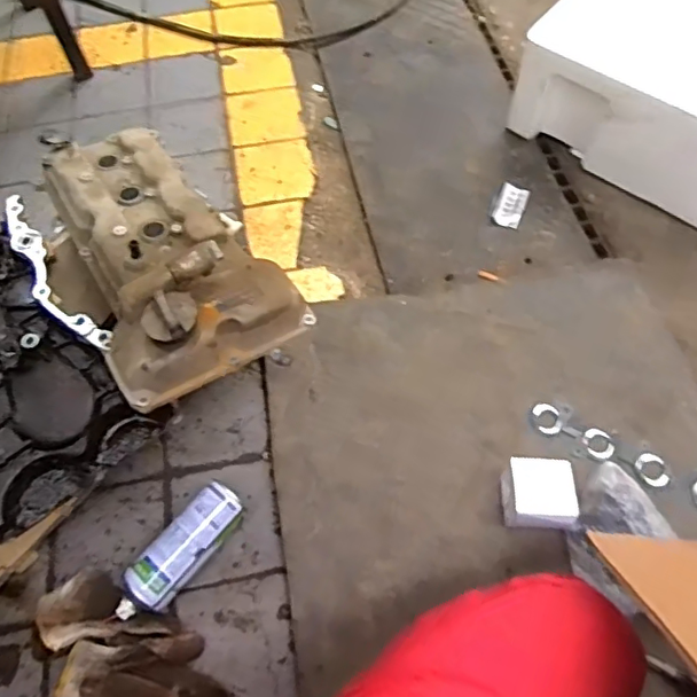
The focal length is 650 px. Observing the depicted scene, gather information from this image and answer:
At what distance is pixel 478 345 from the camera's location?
3.361 feet

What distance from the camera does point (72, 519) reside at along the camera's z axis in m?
0.924

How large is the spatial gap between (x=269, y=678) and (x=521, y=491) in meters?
0.379

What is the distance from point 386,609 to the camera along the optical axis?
0.848 metres

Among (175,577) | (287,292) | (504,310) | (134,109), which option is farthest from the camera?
(134,109)

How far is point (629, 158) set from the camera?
1122mm

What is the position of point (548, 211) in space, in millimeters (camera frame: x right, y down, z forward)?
(368, -253, 1177)

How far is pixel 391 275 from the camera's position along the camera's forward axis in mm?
1118

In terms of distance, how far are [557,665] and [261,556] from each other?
441 millimetres

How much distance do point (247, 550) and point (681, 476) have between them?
601mm

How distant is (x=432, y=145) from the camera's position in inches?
49.90

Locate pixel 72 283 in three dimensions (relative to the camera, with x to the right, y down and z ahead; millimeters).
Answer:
(-390, -93, 909)

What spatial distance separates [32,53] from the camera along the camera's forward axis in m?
1.386

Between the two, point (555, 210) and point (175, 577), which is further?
point (555, 210)

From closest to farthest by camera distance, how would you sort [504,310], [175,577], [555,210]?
[175,577]
[504,310]
[555,210]

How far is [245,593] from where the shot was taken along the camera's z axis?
2.876 feet

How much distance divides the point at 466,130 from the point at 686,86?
40.0 cm

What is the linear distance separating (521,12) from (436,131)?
436 mm

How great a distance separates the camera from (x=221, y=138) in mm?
1272

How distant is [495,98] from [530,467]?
2.564 ft

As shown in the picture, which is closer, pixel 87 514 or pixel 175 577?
pixel 175 577

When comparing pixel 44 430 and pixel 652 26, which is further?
pixel 652 26

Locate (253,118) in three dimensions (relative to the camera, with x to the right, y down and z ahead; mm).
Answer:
(-194, -471, 1281)
